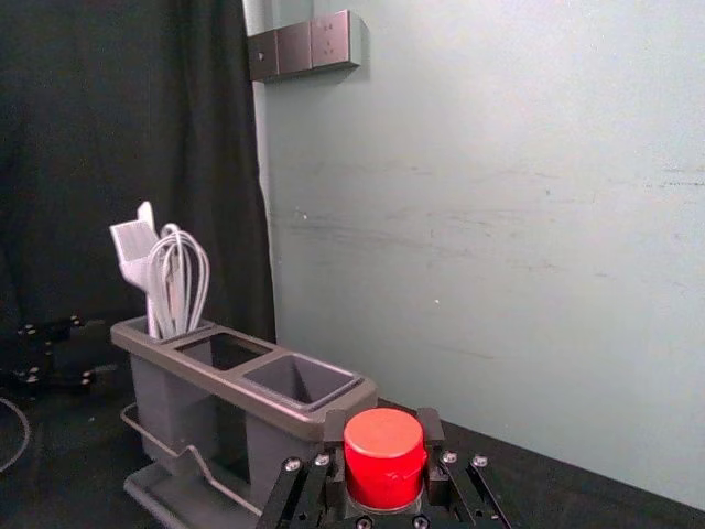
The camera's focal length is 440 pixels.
Input: Along the viewing direction, how far away is the surface at (684, 78)?
Output: 540 mm
Input: Along the viewing direction, how far away is the surface at (362, 89)?
Output: 805 mm
Input: Along the viewing direction, how far away is the surface at (384, 202)?
Output: 826 mm
Input: Along the viewing direction, how far away is the surface at (152, 440)?
Output: 342 mm
Input: Along the viewing direction, how far away is the surface at (414, 406)?
Output: 881 mm
Input: Along the viewing direction, how far away is the surface at (602, 84)?
Output: 590 mm
Input: Give me the range from the camera to the surface at (216, 425).
Output: 382 mm
Input: Measure the surface at (602, 84) to the surface at (414, 406), straight line.
Output: 646 mm
